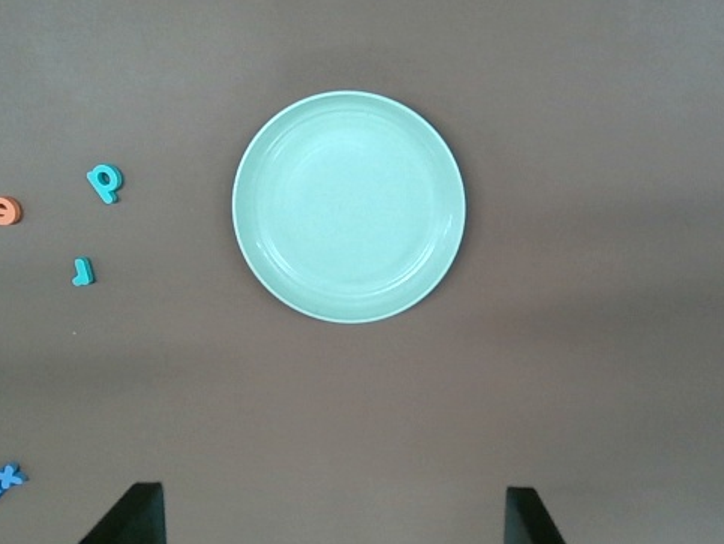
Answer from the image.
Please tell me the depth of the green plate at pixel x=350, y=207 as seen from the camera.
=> The depth is 516 millimetres.
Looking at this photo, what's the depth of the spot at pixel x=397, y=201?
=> It's 512 millimetres away.
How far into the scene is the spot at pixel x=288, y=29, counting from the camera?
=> Around 484 millimetres.
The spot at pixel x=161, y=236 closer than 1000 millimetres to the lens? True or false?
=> true
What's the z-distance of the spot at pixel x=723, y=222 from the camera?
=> I'd say 504 millimetres.
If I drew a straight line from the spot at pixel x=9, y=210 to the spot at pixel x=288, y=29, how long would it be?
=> About 297 millimetres.
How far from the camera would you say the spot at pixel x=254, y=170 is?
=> Estimated at 499 millimetres.
